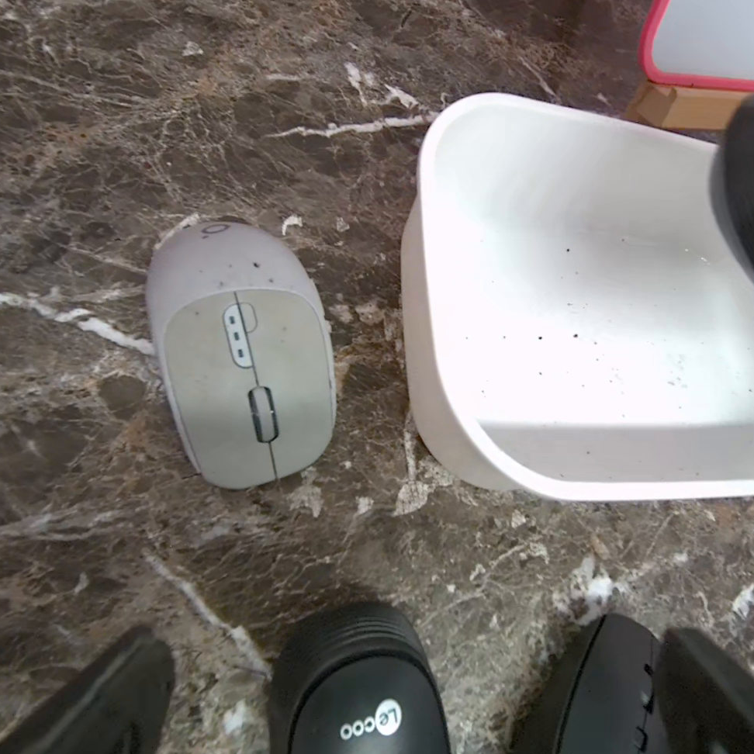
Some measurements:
Input: How far must the fingertips go to be at the grey mouse located at (241, 338)? Tell me briefly.
Output: The grey mouse located at (241, 338) sits 12.3 centimetres from the gripper's fingertips.
Input: How far must the fingertips go to be at the black mouse located at (361, 745)? Tell me briefly.
Output: The black mouse located at (361, 745) sits 9.6 centimetres from the gripper's fingertips.
